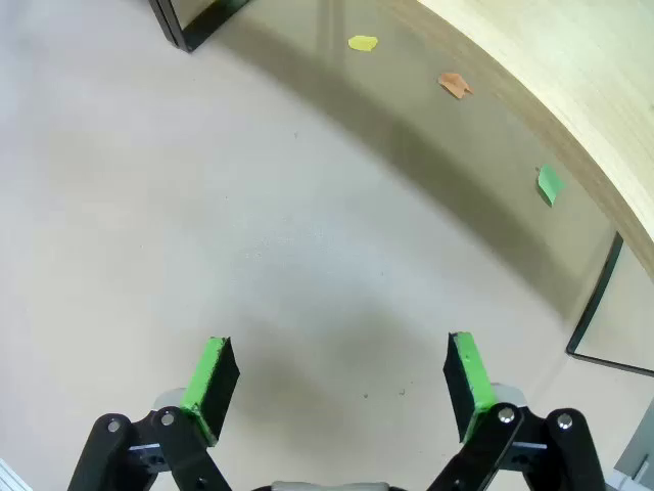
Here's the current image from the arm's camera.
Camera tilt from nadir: 7 degrees
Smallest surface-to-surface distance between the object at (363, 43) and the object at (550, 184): 16.7 centimetres
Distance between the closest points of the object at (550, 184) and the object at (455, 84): 8.4 centimetres
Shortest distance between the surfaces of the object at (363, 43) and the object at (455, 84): 5.5 centimetres
